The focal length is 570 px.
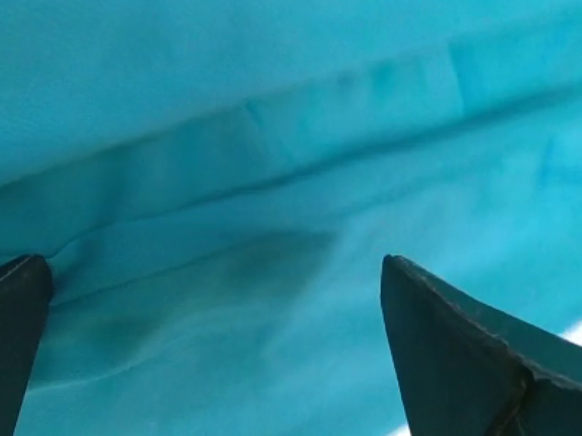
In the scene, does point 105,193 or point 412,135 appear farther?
point 412,135

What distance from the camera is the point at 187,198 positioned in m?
0.16

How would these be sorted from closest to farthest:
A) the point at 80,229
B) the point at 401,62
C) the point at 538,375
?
the point at 538,375, the point at 80,229, the point at 401,62

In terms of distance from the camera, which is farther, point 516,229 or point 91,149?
point 516,229

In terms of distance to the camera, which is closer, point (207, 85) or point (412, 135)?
point (207, 85)

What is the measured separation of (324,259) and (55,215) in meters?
0.08

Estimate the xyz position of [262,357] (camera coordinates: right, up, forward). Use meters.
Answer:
(-0.009, -0.044, 0.186)

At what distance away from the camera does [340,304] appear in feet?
0.63

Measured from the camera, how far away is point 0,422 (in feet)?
0.38

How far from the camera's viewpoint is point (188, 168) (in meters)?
0.15

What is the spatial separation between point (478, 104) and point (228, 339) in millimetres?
113

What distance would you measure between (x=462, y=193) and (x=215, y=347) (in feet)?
0.32

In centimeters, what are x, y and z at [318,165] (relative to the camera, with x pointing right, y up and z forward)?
(0.8, 1.6, 17.3)

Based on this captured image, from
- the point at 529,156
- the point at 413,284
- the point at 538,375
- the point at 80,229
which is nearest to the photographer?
the point at 538,375

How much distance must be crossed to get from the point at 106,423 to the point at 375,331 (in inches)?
3.65

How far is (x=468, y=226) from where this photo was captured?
0.21 m

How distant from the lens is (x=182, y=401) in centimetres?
17.8

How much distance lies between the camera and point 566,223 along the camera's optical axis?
0.770ft

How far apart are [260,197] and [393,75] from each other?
5.6 centimetres

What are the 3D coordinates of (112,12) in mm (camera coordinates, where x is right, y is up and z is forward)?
(-42, 49, 129)

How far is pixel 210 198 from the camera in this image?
16.1 cm

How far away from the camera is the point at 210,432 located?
187mm

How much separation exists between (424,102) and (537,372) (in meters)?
0.12
